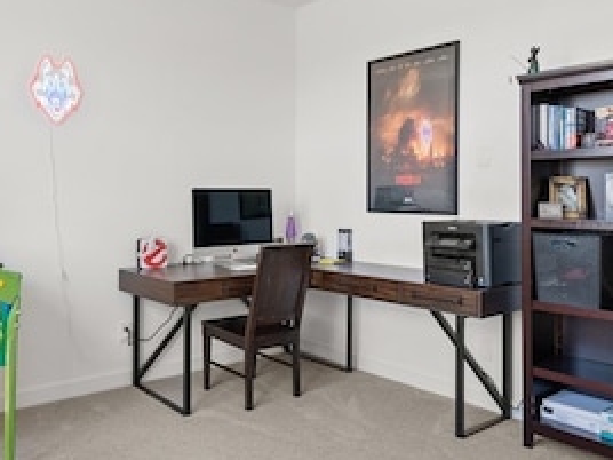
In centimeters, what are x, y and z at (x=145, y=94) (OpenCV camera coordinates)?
(-108, -89, 405)

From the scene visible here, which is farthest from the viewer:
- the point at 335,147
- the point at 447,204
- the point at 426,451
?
the point at 335,147

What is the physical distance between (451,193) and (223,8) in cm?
208

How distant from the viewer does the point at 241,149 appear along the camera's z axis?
4.57 metres

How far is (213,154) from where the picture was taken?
4.41 m

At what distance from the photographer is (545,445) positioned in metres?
3.19

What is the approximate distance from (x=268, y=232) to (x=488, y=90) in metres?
1.73

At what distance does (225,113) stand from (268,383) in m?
1.91

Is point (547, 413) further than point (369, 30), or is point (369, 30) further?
point (369, 30)

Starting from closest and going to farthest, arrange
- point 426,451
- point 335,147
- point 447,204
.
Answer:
point 426,451
point 447,204
point 335,147

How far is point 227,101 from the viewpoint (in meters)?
4.50

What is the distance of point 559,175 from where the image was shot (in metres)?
3.31

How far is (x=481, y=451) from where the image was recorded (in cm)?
310

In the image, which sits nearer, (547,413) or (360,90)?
(547,413)

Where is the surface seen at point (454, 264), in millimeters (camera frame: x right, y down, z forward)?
(746, 175, 3340)

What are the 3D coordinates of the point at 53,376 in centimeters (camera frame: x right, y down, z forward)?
(-151, 87, 363)

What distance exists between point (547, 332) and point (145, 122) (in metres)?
2.69

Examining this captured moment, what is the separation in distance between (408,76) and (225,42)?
134 cm

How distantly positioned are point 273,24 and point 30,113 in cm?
203

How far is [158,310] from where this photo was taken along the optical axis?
406cm

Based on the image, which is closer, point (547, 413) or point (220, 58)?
point (547, 413)

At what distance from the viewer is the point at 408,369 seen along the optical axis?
413 centimetres

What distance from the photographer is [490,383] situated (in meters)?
3.54
